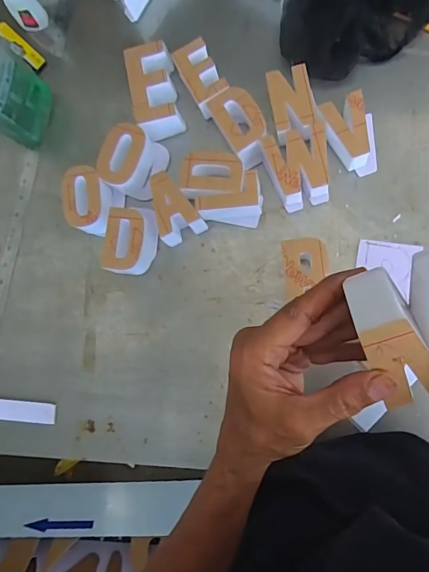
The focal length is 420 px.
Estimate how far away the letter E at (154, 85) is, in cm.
58.7
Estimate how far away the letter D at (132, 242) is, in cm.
57.4
